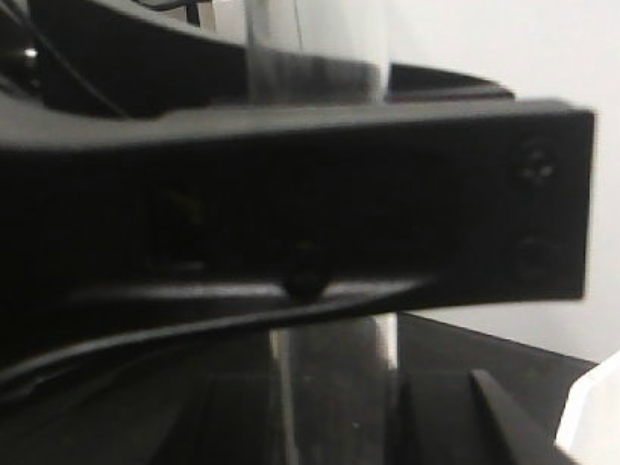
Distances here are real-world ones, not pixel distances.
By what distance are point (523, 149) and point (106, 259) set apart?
0.044 meters

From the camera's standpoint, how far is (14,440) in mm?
794

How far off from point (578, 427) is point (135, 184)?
0.464 metres

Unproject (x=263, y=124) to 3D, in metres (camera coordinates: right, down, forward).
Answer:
(-0.005, -0.011, 0.075)

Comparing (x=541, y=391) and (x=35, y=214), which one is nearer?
(x=35, y=214)

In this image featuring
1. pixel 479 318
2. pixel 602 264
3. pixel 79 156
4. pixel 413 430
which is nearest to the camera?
pixel 79 156

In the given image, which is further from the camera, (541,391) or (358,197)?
(541,391)

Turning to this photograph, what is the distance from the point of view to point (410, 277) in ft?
0.265

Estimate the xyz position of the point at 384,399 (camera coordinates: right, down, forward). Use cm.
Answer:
(1.0, 2.3, 10.3)

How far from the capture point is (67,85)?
6.37 inches

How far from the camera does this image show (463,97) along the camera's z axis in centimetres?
9.5

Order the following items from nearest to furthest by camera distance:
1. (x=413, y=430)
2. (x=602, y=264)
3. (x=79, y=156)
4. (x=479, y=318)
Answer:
(x=79, y=156)
(x=413, y=430)
(x=602, y=264)
(x=479, y=318)

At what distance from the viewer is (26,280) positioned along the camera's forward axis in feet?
0.254

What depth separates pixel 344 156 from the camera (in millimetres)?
76

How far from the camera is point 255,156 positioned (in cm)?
7.5

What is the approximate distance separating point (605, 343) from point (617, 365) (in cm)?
25.1

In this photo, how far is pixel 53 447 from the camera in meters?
0.770

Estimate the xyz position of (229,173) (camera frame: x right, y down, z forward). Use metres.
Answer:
(-0.008, -0.006, 0.076)

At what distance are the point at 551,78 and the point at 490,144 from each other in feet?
2.287

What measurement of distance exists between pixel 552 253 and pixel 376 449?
1.55 inches

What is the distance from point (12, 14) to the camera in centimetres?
16.2

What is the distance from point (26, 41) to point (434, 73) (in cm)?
8.4

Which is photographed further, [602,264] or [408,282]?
[602,264]
